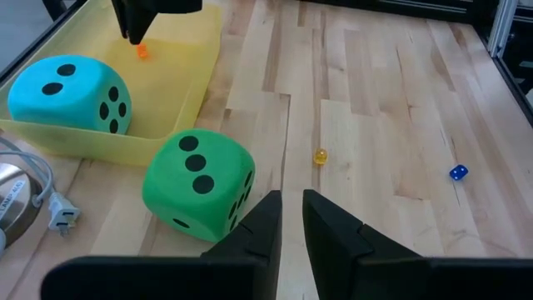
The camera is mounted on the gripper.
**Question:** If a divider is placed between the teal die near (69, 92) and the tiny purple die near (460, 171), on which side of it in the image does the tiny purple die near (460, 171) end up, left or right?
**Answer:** right

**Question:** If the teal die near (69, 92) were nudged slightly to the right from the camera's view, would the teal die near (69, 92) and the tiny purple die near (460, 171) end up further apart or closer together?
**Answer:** closer together

